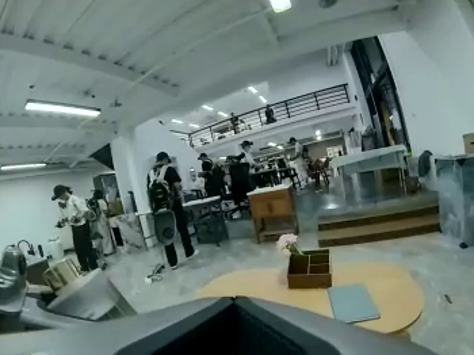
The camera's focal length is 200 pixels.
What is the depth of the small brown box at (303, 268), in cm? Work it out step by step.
Real size ≈ 20.0 cm
Edge pixels: (287, 268), (331, 268)
Apparent size = 331 − 287 = 44 px
Depth = focal length × real size / apparent size = 200 × 20.0 / 44 = 90.9 cm
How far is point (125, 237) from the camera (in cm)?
392.4
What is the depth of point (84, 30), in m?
1.43
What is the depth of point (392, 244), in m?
1.75
